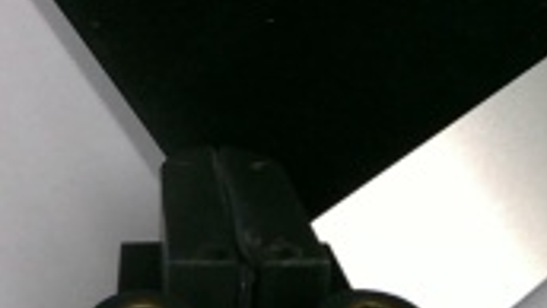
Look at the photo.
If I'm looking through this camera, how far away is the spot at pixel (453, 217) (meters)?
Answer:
0.123 metres
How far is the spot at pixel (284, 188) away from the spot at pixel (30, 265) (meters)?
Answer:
0.045 metres
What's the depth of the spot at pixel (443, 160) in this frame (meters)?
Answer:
0.125 metres
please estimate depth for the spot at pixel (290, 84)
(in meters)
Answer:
0.100 metres
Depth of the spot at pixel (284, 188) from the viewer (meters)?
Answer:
0.088 metres
